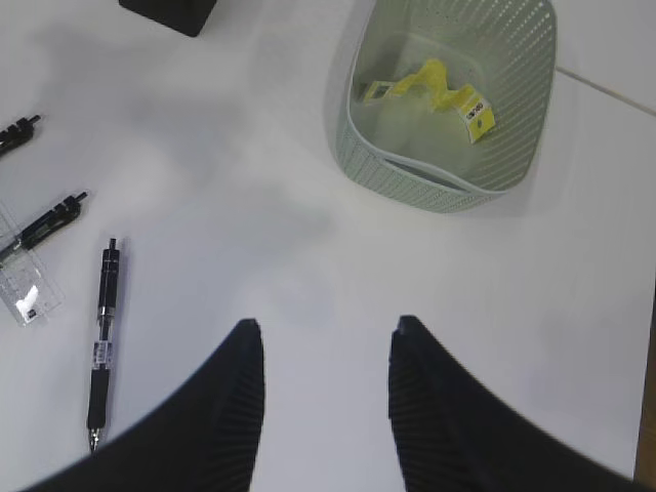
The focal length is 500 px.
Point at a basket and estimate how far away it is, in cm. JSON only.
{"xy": [495, 45], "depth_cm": 48.2}
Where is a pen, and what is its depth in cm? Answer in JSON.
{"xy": [96, 417], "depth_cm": 34.1}
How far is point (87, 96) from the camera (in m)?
0.417
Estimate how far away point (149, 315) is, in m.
0.375
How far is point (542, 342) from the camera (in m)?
0.432
